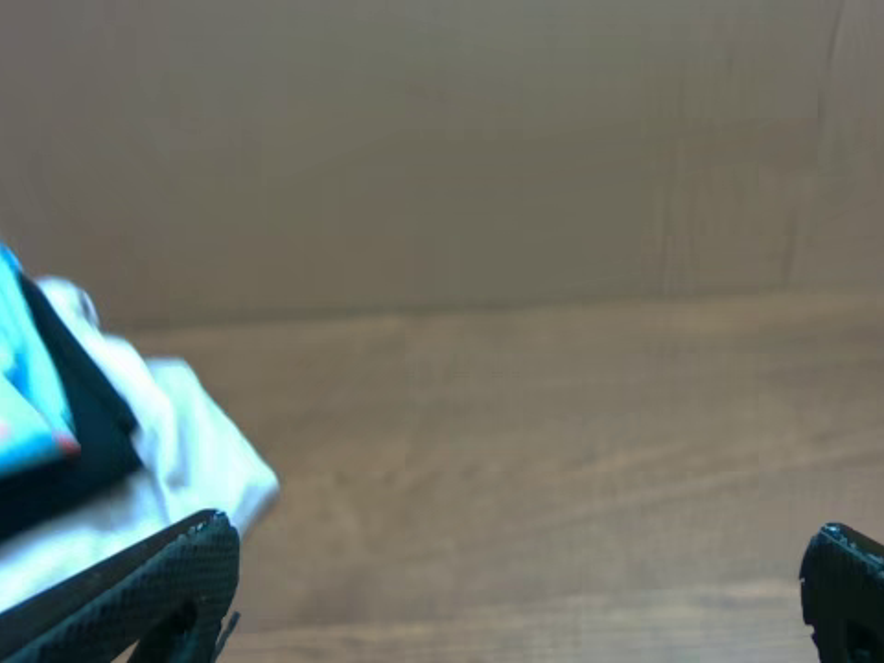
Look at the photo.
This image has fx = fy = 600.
gripper advance to level with the cloth at pixel [205, 472] (cm) = 22.4
the cloth at pixel [205, 472] L-R distance from jaws (cm; count left as positive) = 20.0
